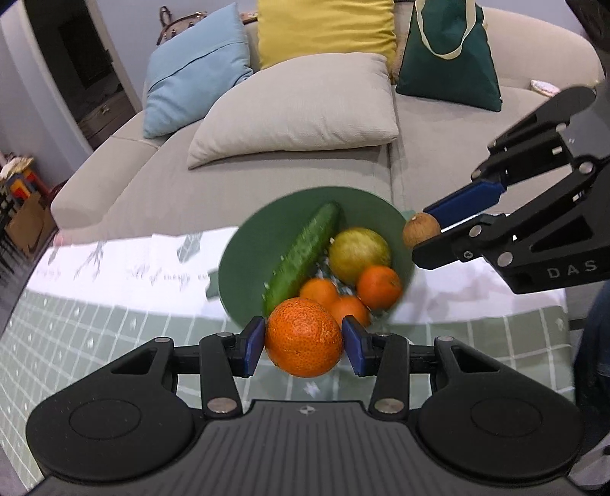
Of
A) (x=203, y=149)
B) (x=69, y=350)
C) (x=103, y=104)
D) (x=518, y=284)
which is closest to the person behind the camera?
(x=518, y=284)

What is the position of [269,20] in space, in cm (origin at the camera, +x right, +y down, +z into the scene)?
(-11.4, -72.2, 65.2)

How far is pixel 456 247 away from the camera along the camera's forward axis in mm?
127

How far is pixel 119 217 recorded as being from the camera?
1.912ft

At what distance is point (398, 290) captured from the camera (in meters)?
0.249

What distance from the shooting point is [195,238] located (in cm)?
44.8

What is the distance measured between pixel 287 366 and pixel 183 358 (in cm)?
6.3

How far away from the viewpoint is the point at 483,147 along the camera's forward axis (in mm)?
423

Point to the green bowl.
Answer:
[244,244]

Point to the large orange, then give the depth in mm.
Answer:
(304,338), 139 mm

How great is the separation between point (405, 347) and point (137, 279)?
1.500 ft

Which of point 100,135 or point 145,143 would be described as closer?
point 145,143

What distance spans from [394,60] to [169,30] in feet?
3.135

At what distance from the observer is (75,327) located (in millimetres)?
385

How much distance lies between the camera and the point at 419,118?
0.519m

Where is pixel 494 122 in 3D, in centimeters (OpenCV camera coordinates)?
(40.2, -28.3, 46.2)

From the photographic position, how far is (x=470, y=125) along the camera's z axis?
0.468 m

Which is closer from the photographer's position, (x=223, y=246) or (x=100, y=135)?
(x=223, y=246)

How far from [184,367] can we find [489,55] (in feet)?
2.476
